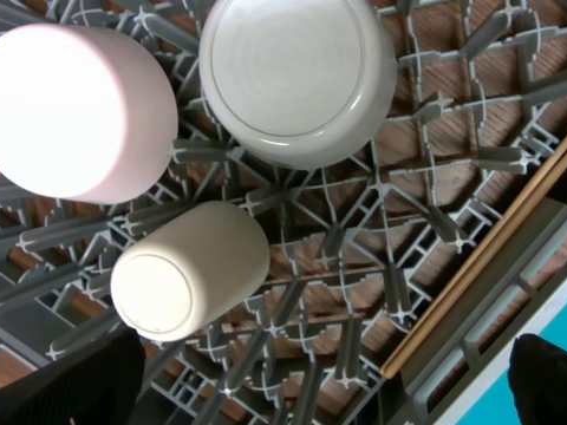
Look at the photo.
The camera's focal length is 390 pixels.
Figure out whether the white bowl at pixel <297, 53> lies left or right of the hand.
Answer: Left.
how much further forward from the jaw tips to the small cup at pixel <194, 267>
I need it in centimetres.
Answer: Around 9.8 cm.
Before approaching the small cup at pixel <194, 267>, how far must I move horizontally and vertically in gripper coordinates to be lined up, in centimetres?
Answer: 7.0 cm left, 4.2 cm down.
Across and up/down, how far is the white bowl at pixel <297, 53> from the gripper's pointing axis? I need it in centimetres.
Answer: 1.6 cm left, 5.9 cm up.
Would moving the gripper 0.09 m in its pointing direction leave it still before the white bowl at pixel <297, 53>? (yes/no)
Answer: Yes.
